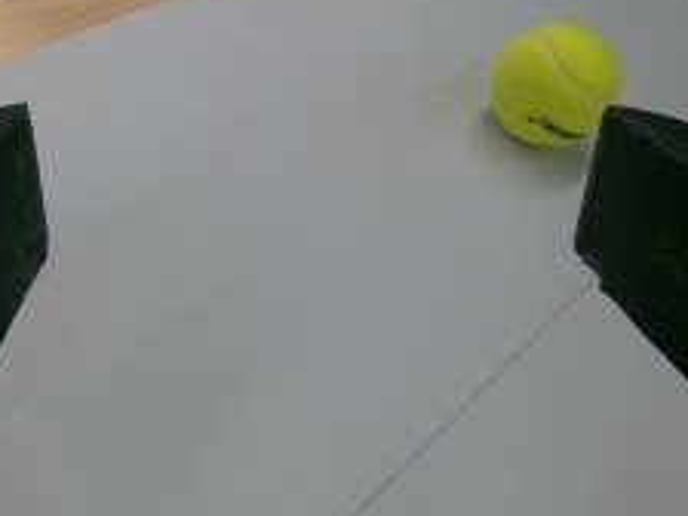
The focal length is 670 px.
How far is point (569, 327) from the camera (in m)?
0.294
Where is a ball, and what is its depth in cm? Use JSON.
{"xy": [554, 81], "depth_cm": 33.3}
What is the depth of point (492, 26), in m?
0.459
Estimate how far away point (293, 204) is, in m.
0.324
